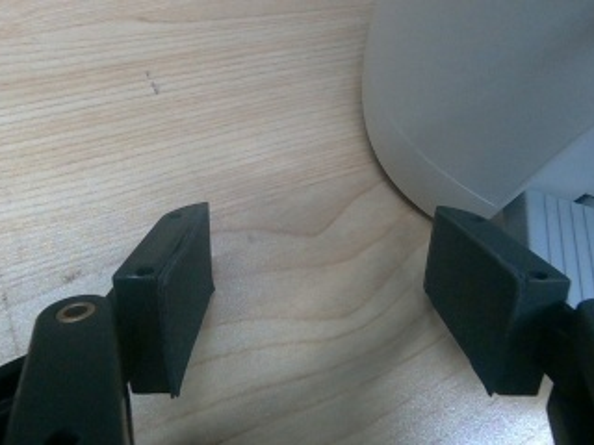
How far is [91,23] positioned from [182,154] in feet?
0.23

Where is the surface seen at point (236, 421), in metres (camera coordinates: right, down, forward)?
(-0.014, 0.046, 0.091)

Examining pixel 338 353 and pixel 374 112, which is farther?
pixel 374 112

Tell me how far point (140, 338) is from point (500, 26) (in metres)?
0.09

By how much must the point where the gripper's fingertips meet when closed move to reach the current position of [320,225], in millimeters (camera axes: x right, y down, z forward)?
(1, -7, 6)

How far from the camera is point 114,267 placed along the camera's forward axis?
104mm

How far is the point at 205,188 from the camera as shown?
0.395 feet

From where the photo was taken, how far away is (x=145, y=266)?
6.7 centimetres

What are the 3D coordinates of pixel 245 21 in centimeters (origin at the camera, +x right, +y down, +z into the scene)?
(-2.1, -8.1, 16.1)

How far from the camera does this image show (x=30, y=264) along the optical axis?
0.10m

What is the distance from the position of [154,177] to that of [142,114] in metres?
0.03

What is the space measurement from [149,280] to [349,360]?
59 millimetres

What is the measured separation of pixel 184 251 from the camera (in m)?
0.07

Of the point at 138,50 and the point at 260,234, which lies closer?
the point at 260,234

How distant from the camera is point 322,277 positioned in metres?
0.11

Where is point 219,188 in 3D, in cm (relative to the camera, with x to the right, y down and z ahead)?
(-2.3, -1.0, 12.1)

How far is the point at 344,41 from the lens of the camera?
163mm

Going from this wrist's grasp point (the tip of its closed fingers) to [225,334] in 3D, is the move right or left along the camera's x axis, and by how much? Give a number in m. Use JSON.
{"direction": "left", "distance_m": 0.024}

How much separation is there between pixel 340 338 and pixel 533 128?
0.07 m

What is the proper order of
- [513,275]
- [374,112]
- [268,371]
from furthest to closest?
[374,112] → [268,371] → [513,275]

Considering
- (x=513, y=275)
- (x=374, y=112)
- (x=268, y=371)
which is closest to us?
(x=513, y=275)

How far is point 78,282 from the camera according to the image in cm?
10.1

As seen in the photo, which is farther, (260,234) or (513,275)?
(260,234)

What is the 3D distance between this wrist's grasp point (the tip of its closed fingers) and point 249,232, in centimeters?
2.0

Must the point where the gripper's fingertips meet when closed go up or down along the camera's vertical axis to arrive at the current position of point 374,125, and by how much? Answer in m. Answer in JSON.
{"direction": "up", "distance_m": 0.039}

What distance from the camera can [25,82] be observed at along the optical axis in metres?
0.13

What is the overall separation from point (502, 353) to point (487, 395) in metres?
0.04
